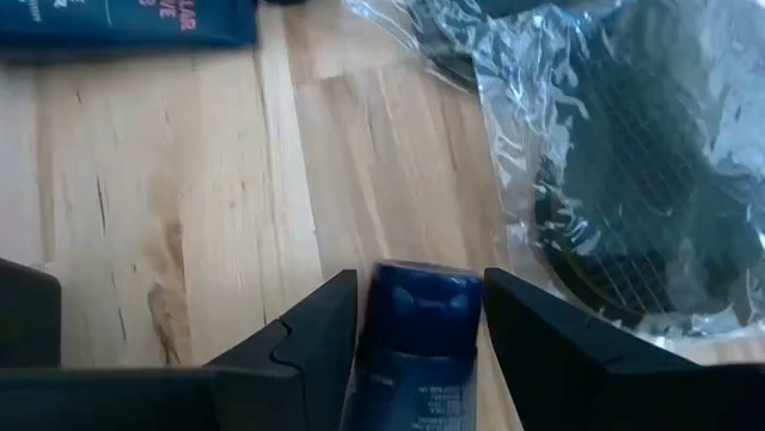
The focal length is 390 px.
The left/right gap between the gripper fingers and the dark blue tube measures 0.4 cm to the left.
